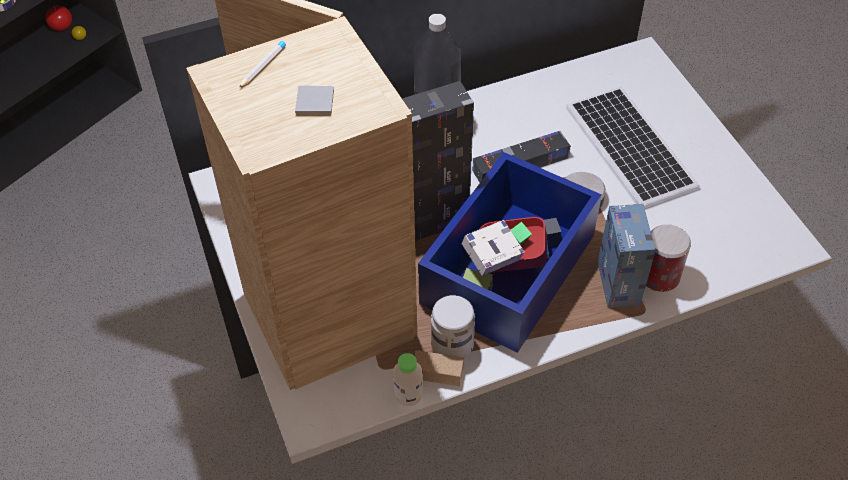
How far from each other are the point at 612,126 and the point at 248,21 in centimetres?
82.6

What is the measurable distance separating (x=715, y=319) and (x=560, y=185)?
3.962 feet

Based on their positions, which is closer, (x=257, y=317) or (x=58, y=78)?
(x=257, y=317)

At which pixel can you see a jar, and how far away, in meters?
[452,327], 1.715 meters

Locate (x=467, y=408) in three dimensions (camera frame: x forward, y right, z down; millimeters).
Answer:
(2742, 114, 442)

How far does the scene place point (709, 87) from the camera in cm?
347.1

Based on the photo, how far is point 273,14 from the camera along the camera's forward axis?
62.00 inches

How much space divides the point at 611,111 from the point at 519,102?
0.625ft

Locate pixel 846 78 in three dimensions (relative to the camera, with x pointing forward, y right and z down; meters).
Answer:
(3.492, 1.411, -0.539)

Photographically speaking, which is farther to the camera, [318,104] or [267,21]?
[267,21]

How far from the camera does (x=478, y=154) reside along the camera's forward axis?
82.25 inches

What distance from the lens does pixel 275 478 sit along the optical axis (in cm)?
262.6

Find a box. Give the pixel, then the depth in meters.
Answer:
(492,247), 1.797 meters

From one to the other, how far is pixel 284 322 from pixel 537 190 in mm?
579

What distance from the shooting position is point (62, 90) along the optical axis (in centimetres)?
348.0

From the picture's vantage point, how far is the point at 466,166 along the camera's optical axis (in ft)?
6.07

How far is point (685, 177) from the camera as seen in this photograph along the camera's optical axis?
2.03m

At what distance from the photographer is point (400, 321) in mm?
1759

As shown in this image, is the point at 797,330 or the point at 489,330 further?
the point at 797,330
